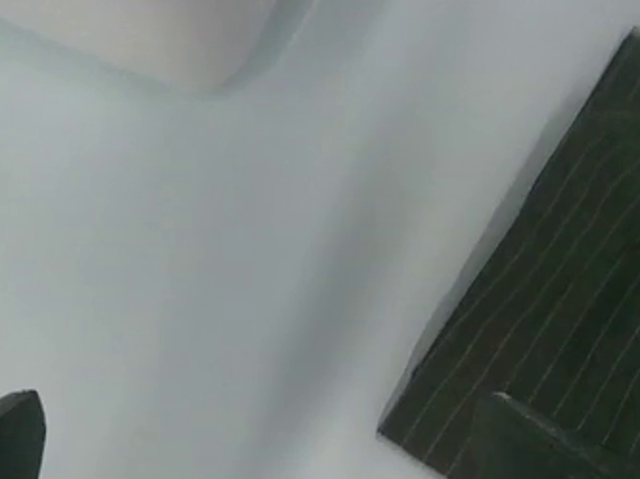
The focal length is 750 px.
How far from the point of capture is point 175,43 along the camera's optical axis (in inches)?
11.73

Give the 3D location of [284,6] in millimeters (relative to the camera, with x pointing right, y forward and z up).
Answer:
(-18, 386, 114)

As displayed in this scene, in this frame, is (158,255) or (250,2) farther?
(158,255)

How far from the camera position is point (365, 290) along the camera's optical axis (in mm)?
359

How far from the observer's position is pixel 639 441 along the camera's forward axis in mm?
332

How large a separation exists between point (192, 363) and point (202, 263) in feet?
0.157

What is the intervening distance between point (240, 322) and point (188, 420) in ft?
0.171

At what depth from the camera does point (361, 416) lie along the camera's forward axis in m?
0.346

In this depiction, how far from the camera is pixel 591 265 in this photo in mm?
350

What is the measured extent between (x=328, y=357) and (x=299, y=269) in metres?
0.044

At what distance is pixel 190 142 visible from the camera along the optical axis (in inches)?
14.55

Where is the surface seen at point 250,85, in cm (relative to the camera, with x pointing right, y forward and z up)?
(-3.5, 37.7, 7.5)

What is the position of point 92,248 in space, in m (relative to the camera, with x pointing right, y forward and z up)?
(-0.110, 0.357, -0.004)

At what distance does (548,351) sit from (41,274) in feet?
0.786

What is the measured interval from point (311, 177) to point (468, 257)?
84 mm

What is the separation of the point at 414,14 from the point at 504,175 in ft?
0.306

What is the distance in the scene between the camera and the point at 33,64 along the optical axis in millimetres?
375

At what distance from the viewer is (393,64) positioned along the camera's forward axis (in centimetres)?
38.6

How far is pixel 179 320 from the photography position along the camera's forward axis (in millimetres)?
351

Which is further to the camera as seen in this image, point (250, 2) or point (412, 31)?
point (412, 31)
